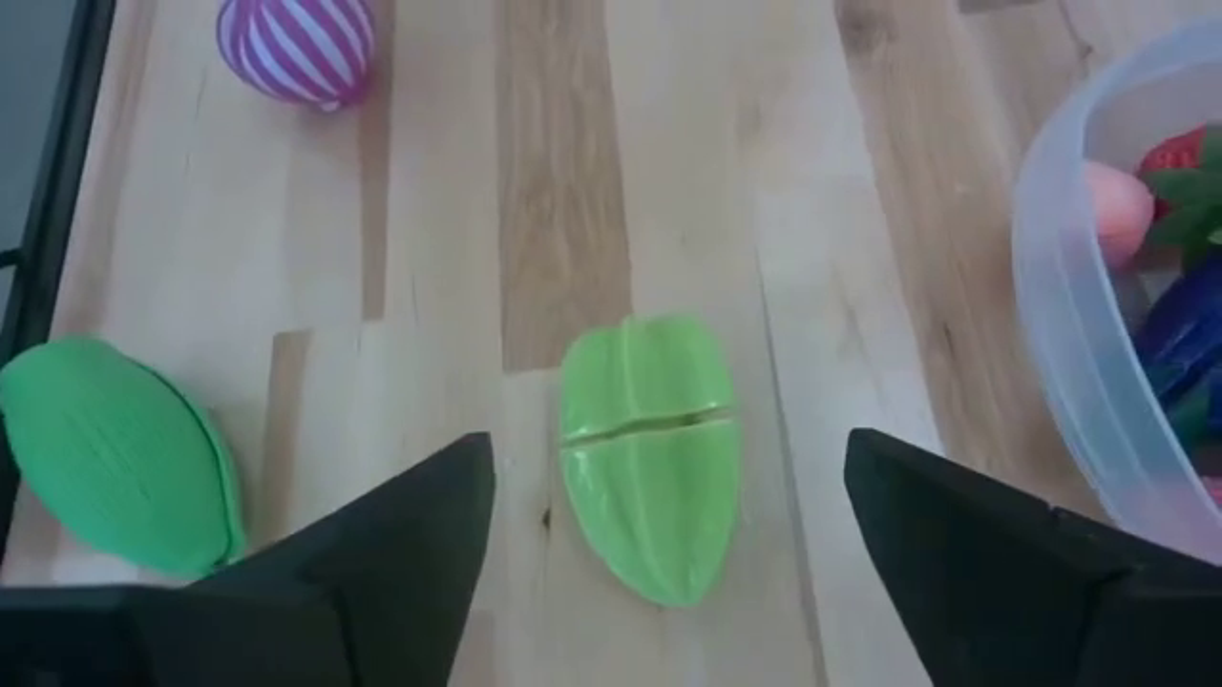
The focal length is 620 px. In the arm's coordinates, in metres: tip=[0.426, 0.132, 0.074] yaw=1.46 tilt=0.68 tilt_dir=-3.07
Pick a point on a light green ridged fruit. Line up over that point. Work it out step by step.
Light green ridged fruit: pixel (650, 413)
Where the gripper would land: (683, 480)
Gap right in the picture ≈ -0.008 m
Gap up in the picture ≈ 0.017 m
Picture right, in the arm's axes = (cos(yaw), sin(yaw)) = (cos(1.46), sin(1.46)) = (0.111, 0.994)
Picture up, in the arm's axes = (-sin(yaw), cos(yaw)) = (-0.994, 0.111)
Move = gap right × picture right + gap up × picture up = -0.008 × (0.111, 0.994) + 0.017 × (-0.994, 0.111) = (-0.018, -0.006) m
Goal = tip + move = (0.426, 0.132) + (-0.018, -0.006) = (0.408, 0.126) m
Length of the move = √((-0.018)² + (-0.006)²) = 0.019 m
Lined up already (within 0.02 m)? 0.019 < 0.02, so yes
